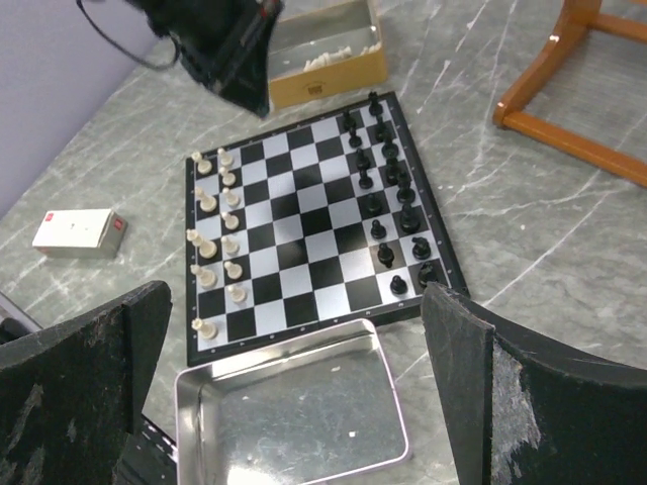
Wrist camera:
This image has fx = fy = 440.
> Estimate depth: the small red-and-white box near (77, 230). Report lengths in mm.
542 mm
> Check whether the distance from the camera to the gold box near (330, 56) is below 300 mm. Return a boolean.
false
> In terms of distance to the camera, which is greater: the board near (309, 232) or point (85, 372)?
the board near (309, 232)
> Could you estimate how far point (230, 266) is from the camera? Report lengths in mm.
459 mm
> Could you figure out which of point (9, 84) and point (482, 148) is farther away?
point (9, 84)
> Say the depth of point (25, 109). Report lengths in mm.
637 mm
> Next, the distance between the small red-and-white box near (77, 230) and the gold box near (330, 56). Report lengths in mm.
404 mm
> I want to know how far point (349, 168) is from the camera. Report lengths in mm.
499 mm
